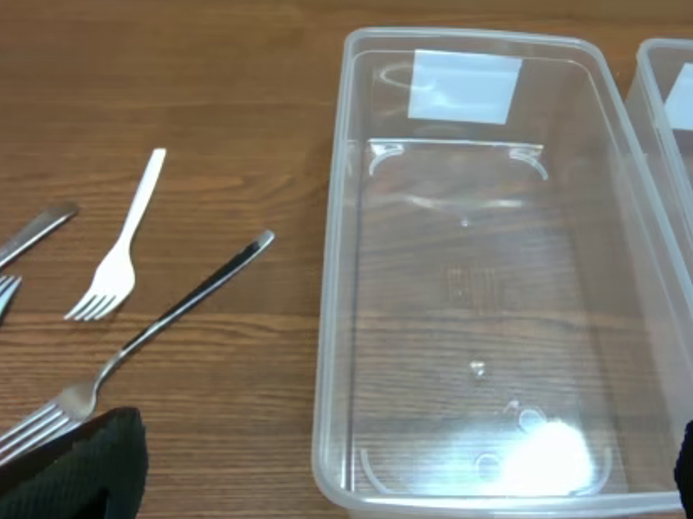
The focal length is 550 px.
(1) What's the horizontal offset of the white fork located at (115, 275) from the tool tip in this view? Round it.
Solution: The left/right gap between the gripper fingers and the white fork located at (115, 275) measures 0.20 metres to the left.
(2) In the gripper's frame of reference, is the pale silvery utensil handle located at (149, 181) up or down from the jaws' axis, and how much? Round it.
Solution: In the tool frame, the vertical correction needed to align with the pale silvery utensil handle located at (149, 181) is 0.07 metres down.
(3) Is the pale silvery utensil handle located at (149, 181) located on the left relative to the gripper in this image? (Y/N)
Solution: Y.
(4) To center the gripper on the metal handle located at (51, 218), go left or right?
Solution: With respect to the fingers, the metal handle located at (51, 218) is located on the left.
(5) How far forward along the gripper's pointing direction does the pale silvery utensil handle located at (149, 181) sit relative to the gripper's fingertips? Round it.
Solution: Along the gripper's pointing direction, the pale silvery utensil handle located at (149, 181) lies ahead of the fingertips by 0.32 metres.
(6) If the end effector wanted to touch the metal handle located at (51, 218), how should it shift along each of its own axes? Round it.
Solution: In the gripper's frame, the offset from the fingertips to the metal handle located at (51, 218) is 0.26 metres to the left, 0.08 metres down and 0.28 metres forward.
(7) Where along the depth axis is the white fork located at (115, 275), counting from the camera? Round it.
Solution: The distance between the lens and the white fork located at (115, 275) is 0.36 metres.
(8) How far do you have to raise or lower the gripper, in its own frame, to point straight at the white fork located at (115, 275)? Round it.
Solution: The gripper's vertical error to the white fork located at (115, 275), expressed in its own frame, is 0.11 metres down.
